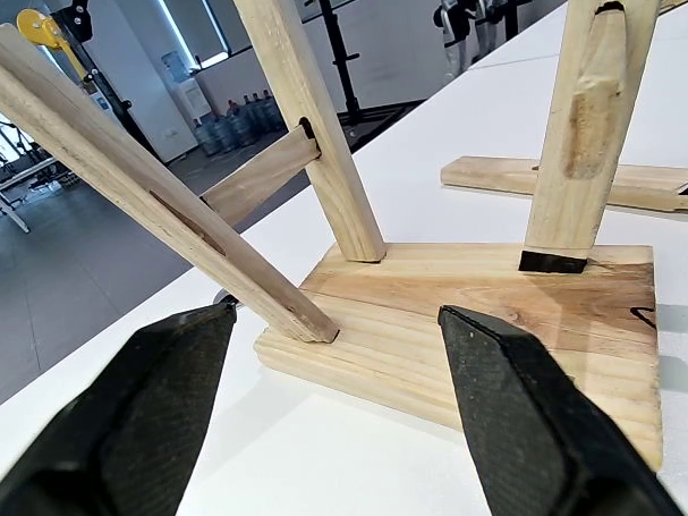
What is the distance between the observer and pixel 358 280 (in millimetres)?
271

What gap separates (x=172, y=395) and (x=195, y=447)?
1.8 cm

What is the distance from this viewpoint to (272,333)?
0.252m

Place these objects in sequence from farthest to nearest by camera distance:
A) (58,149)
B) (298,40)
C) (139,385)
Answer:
(298,40), (58,149), (139,385)

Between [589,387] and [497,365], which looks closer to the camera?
[497,365]

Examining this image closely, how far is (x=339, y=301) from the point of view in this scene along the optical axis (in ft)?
0.847

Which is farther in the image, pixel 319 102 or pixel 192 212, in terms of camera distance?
pixel 319 102

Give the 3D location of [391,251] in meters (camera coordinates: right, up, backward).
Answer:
(0.040, 0.005, -0.289)

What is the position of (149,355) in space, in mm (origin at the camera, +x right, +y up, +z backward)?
(-37, -18, -64)

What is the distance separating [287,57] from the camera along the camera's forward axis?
20.4 centimetres

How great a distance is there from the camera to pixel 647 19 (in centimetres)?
12.5

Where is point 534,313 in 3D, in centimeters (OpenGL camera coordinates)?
(10.5, -3.1, -18.7)

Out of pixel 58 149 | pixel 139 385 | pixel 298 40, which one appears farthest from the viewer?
pixel 298 40

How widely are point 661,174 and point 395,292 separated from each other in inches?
8.74

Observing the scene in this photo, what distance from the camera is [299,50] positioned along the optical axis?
0.202 m

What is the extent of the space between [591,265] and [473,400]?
169 mm

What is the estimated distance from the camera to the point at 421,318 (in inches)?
8.55

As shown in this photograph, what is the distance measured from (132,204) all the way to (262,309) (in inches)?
3.44

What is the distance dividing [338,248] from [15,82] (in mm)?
228

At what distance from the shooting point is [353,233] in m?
0.275

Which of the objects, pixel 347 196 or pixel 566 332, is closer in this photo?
pixel 566 332

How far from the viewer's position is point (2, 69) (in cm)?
11.7

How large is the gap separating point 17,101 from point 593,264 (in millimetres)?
276
